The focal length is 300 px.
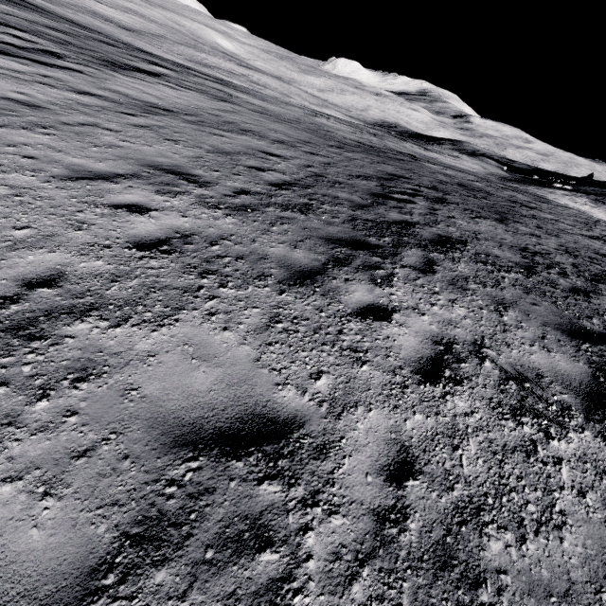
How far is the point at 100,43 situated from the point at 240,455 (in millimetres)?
22732

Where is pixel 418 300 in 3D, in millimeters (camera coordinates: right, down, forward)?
(1771, -36, 4664)

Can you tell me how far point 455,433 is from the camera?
10.1 ft

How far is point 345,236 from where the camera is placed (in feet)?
19.5

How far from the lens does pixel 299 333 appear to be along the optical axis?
361cm

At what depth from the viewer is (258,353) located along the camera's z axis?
3.26 meters

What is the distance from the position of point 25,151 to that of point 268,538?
23.0 feet

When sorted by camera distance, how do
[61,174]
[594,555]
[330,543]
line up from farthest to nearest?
1. [61,174]
2. [594,555]
3. [330,543]

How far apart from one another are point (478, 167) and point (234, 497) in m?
41.0

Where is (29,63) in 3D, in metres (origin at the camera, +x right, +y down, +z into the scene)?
(-8.48, -7.42, 9.41)

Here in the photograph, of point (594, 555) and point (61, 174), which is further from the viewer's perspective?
point (61, 174)

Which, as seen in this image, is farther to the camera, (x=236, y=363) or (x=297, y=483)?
(x=236, y=363)

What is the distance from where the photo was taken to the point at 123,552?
1.87 m

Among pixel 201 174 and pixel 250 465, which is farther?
pixel 201 174

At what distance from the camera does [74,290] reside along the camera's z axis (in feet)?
11.0

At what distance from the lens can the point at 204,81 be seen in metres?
17.5

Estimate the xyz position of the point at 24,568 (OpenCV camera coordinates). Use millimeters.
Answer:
(-1578, 1503, 1715)

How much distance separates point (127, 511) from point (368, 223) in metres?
6.32

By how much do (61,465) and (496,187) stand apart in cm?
2132

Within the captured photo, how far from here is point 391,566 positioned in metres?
2.15

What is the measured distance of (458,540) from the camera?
7.79 feet

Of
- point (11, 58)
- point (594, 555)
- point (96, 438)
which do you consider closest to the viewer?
point (96, 438)

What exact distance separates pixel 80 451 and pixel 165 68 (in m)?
20.8
